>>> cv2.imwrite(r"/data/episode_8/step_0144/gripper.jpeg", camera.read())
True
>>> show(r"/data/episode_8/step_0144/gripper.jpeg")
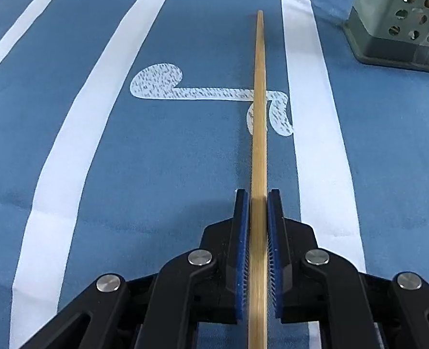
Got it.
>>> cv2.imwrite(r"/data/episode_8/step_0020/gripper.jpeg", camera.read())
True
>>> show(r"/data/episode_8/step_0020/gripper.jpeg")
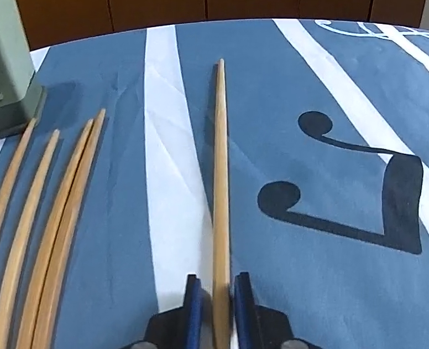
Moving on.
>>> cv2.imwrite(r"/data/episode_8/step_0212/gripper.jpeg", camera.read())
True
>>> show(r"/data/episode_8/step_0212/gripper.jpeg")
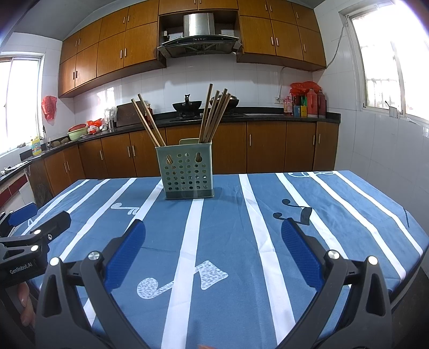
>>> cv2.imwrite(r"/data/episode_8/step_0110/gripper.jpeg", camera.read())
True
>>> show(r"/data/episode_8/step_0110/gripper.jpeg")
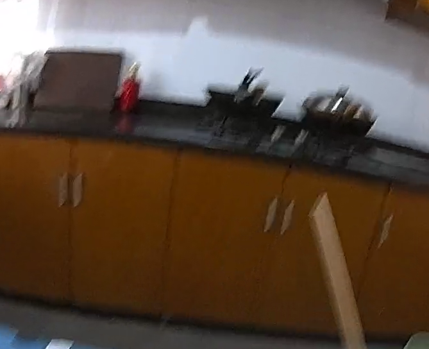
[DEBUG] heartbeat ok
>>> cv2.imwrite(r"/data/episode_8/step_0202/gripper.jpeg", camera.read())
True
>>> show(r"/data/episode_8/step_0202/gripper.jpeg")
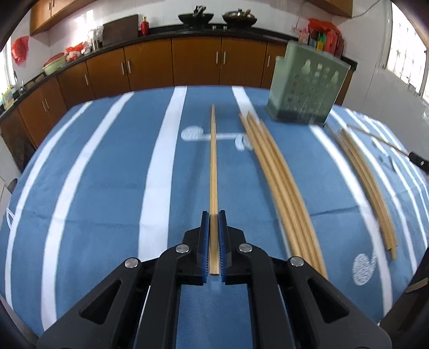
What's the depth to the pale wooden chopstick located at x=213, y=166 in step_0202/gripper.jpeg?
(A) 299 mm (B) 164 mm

(B)

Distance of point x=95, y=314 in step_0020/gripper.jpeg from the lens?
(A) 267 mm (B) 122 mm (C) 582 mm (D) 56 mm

(B)

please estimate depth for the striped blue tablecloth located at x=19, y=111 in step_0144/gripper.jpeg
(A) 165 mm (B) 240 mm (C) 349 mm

(A)

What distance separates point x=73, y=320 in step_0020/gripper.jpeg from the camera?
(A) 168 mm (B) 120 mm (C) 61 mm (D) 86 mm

(B)

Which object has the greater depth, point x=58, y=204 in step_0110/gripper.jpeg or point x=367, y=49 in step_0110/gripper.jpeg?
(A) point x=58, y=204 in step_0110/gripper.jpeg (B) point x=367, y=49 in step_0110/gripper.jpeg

(B)

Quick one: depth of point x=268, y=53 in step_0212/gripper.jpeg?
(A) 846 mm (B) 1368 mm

(B)

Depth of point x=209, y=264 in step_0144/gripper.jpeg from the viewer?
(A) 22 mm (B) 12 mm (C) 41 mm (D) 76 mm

(D)

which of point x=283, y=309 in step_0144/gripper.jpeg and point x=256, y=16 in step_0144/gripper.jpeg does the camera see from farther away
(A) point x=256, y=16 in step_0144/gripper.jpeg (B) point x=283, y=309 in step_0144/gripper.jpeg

(A)

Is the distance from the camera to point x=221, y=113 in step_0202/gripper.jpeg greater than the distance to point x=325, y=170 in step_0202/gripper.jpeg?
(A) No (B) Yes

(B)

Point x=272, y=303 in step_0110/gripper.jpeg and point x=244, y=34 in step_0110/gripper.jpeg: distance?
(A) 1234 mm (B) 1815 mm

(A)

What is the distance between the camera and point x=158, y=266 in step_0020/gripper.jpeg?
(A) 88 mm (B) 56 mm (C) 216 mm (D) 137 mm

(D)

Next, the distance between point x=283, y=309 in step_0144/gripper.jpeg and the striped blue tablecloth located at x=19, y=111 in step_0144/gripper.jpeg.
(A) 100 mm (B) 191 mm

(B)

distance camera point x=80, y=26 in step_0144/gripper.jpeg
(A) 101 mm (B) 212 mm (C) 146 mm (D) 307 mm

(B)

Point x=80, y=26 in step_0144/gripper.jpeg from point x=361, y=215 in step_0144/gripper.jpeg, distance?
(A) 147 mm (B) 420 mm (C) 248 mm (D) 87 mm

(C)

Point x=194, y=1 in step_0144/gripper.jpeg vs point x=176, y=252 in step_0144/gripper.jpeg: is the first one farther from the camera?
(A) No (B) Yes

(B)

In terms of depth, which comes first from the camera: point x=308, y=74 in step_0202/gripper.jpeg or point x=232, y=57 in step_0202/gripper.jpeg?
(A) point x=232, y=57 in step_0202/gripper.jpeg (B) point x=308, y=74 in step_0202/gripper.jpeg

(B)

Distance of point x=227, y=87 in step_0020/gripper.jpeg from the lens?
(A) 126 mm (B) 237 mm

(B)

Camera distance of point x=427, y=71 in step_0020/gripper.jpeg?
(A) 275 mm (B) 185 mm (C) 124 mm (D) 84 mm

(A)

